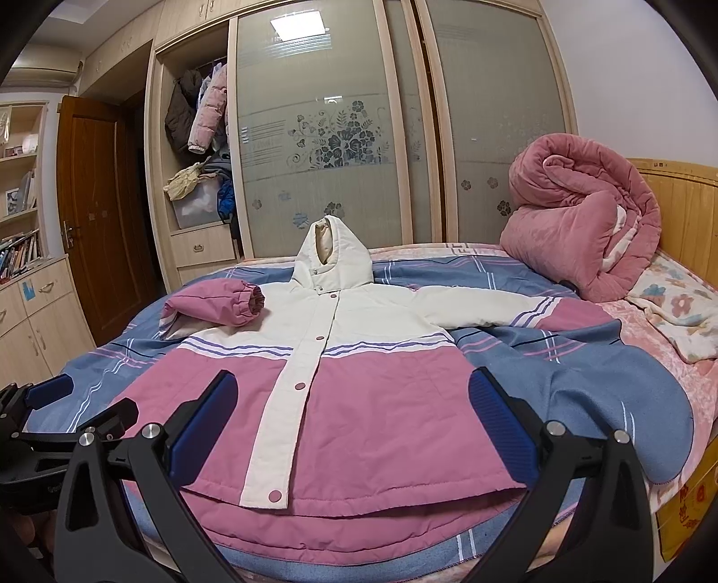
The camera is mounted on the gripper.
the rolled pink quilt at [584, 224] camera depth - 57.9cm.
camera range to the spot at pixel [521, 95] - 94.7cm.
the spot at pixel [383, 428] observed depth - 27.3cm.
